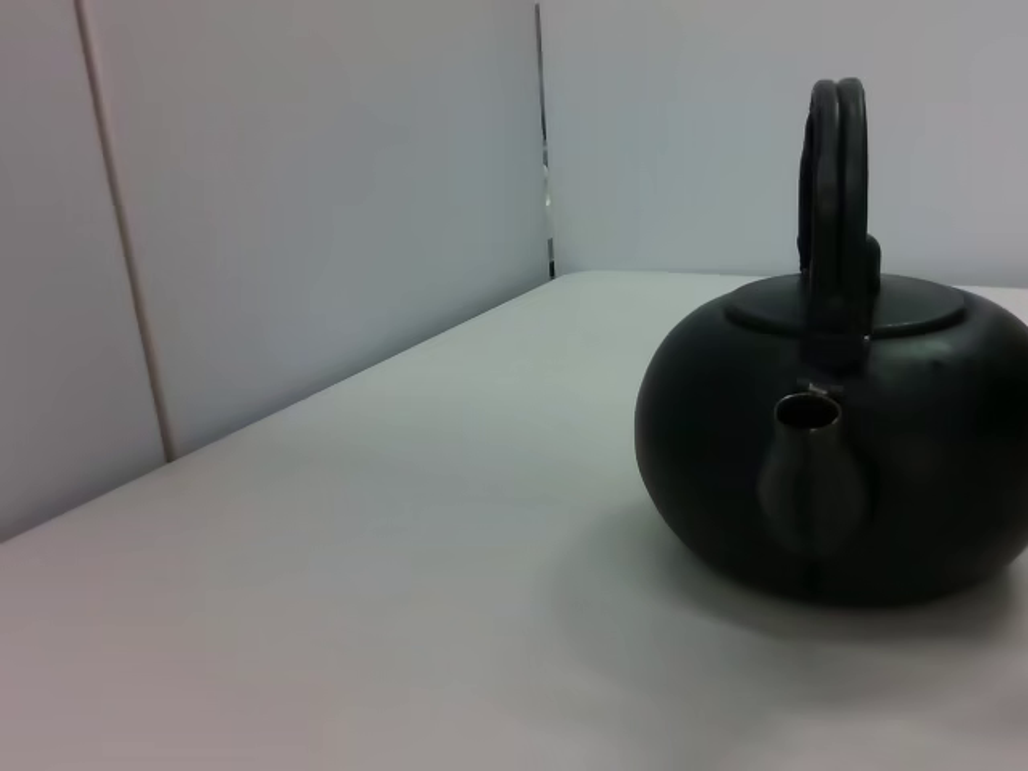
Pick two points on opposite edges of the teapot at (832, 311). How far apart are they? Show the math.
Actual size ~ 15.4 cm
Opposite edges: (832, 82), (832, 603)
Size in pixels = 603 - 82 = 521 px
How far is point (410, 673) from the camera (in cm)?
29.3
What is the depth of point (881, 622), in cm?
29.7
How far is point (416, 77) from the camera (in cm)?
61.5
